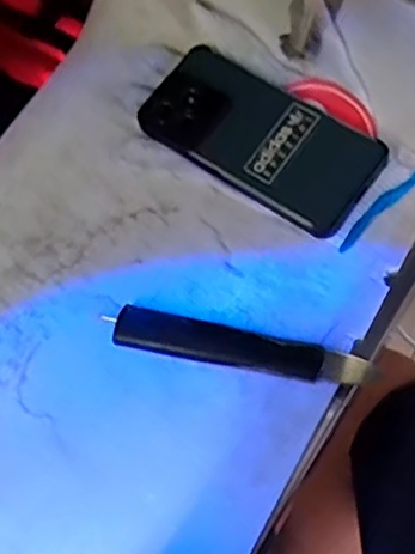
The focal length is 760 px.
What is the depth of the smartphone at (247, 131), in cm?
52.1
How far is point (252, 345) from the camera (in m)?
0.471
